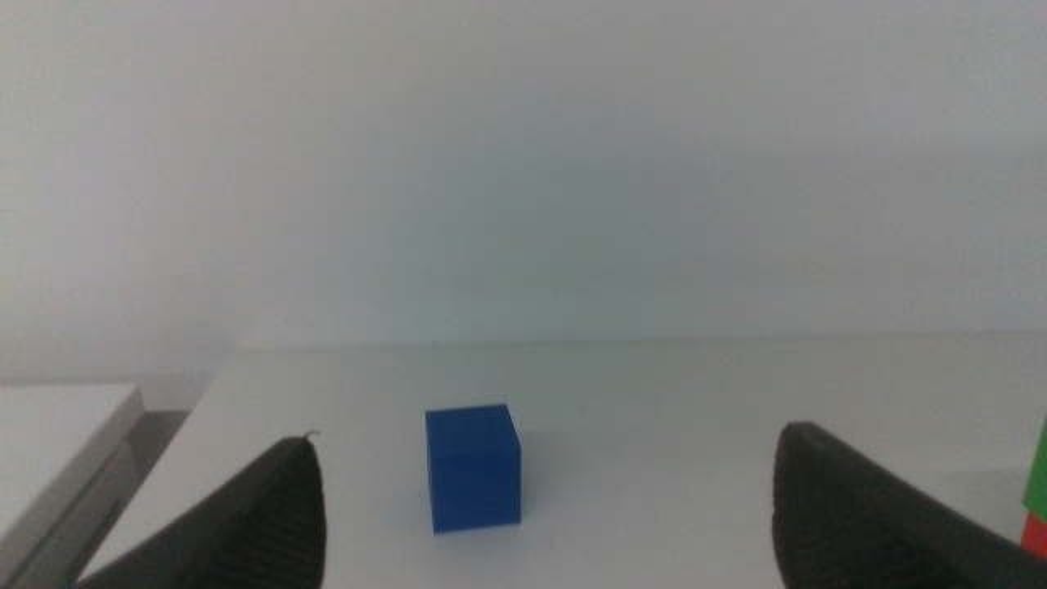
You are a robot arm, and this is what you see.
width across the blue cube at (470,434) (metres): 0.049
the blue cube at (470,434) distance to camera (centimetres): 42.2
